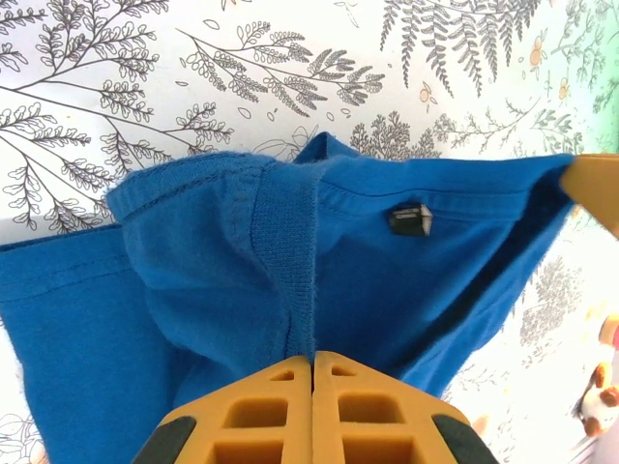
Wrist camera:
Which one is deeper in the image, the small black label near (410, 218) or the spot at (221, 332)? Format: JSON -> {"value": "small black label near (410, 218)"}
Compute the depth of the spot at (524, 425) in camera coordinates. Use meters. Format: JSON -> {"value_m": 0.463}
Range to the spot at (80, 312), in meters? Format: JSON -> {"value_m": 0.148}
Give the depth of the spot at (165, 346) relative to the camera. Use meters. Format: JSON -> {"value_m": 0.170}
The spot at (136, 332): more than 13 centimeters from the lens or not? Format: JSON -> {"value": true}
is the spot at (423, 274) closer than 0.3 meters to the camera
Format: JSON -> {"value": true}
